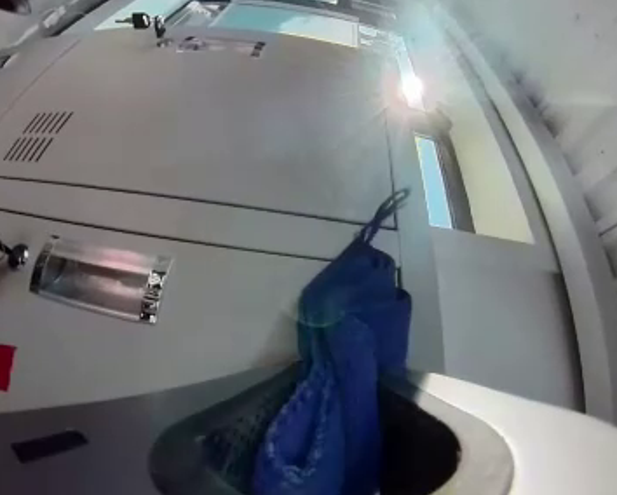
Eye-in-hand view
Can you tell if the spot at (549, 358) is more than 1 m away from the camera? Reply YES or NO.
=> NO
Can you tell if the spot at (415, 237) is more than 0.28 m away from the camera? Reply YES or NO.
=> NO
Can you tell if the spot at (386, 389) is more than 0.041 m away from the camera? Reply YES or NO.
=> YES
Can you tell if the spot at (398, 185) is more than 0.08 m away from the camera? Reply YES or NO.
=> YES
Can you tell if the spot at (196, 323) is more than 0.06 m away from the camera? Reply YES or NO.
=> YES
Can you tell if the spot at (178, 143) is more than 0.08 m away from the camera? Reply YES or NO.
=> YES
